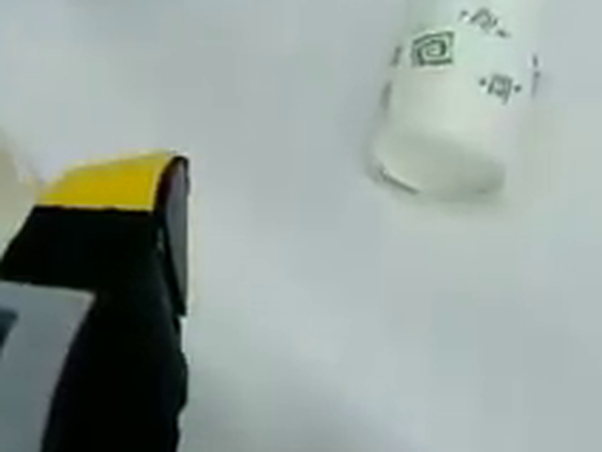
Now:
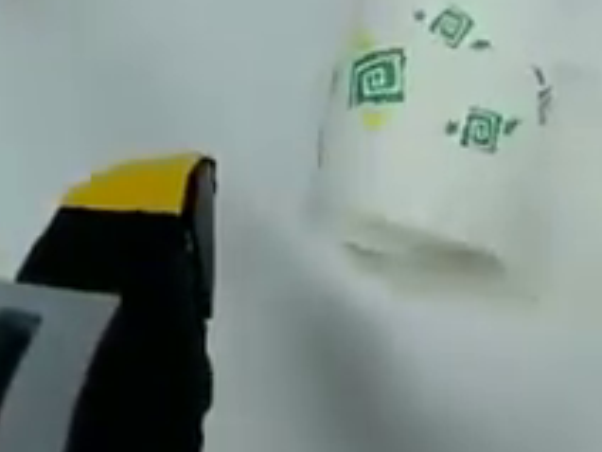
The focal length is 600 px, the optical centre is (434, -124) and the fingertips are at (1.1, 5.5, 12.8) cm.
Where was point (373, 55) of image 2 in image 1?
[430, 35]
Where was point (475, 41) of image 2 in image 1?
[498, 31]
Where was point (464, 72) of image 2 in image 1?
[491, 51]
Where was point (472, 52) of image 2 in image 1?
[496, 39]
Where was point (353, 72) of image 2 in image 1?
[413, 47]
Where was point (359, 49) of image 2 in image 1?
[417, 32]
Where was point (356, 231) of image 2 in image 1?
[401, 167]
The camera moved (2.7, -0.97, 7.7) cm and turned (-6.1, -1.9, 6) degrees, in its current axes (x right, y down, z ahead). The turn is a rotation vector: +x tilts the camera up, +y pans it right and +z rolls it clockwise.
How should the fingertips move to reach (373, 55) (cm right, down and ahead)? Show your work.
In image 1: (430, 35)
Lens distortion: small
Without the rotation = (430, 35) rotated by (6.1, 1.9, -6) degrees = (463, -33)
Disparity in x = 463 − 373 = 90 px
Pixels from centre = 463 − 434 = 29 px
Depth = (focal length × move right − pixels from centre × move ahead) ÷ disparity = (600 × 2.7 − 29 × 7.7) ÷ 90 = (1620 − 223.3) ÷ 90 = 1396.7 ÷ 90 = 15.5 cm
Right of the camera = (x − centre x) × depth ÷ focal length = (373 − 434) × 15.5 ÷ 600 = -1.6 cm
Down from the camera = (y − centre y) × depth ÷ focal length = (55 − (-124)) × 15.5 ÷ 600 = 4.6 cm
Offset = (right, down, depth) − fingertips = (-1.6, 4.6, 15.5) − (1.1, 5.5, 12.8) = (-2.7, -0.9, 2.7) cm
Between the fingers? no
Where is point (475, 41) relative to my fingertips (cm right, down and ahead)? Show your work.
In image 1: (498, 31)
Lens distortion: small
Without the rotation = (498, 31) rotated by (6.1, 1.9, -6) degrees = (529, -43)
Disparity in y = -43 − 41 = -84 px
Pixels from centre = -43 − (-124) = 81 px
Depth = (focal length × move down − pixels from centre × move ahead) ÷ disparity = (600 × (-0.97) − 81 × 7.7) ÷ (-84) = (-582 − 623.7) ÷ (-84) = -1205.7 ÷ (-84) = 14.4 cm
Right of the camera = (x − centre x) × depth ÷ focal length = (475 − 434) × 14.4 ÷ 600 = 1.0 cm
Down from the camera = (y − centre y) × depth ÷ focal length = (41 − (-124)) × 14.4 ÷ 600 = 4.0 cm
Offset = (right, down, depth) − fingertips = (1.0, 4.0, 14.4) − (1.1, 5.5, 12.8) = (-0.1, -1.5, 1.6) cm
Between the fingers? no
